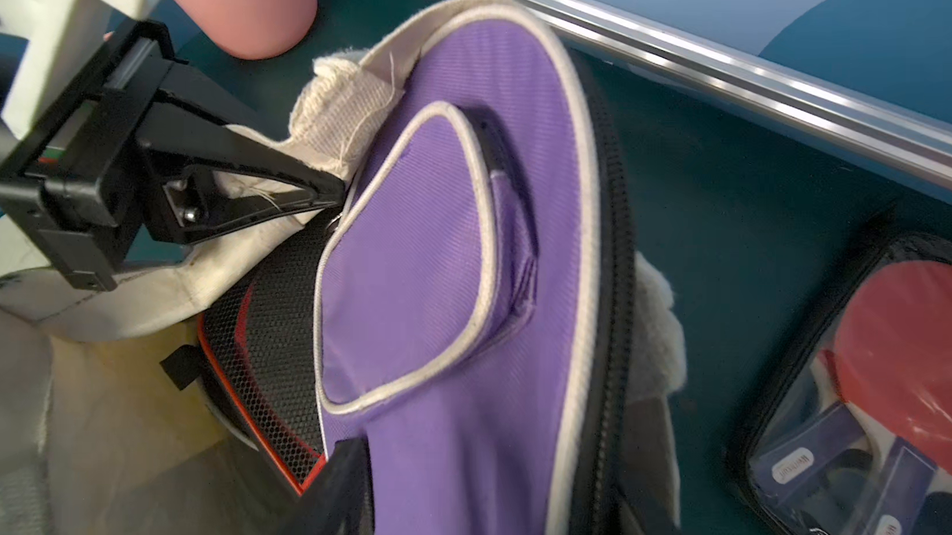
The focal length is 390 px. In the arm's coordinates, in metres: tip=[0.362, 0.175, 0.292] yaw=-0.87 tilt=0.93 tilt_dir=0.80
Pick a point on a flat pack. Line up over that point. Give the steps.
Flat pack: at (916, 407)
Spot straight below the gripper: (465, 468)
Gap right in the image ≈ 0.307 m
Gap up in the image ≈ 0.035 m
Image right, in the arm's axes = (cos(yaw), sin(yaw)) = (cos(-0.87), sin(-0.87)) = (0.645, -0.764)
Image up, in the arm's axes = (-sin(yaw), cos(yaw)) = (0.764, 0.645)
Move = gap right × image right + gap up × image up = 0.307 × (0.645, -0.764) + 0.035 × (0.764, 0.645) = (0.225, -0.212) m
Target = tip + move = (0.362, 0.175) + (0.225, -0.212) = (0.587, -0.037) m
Length of the move = √(0.225² + (-0.212)²) = 0.309 m
Lined up already (within 0.02 m)? 0.309 ≥ 0.02, so no
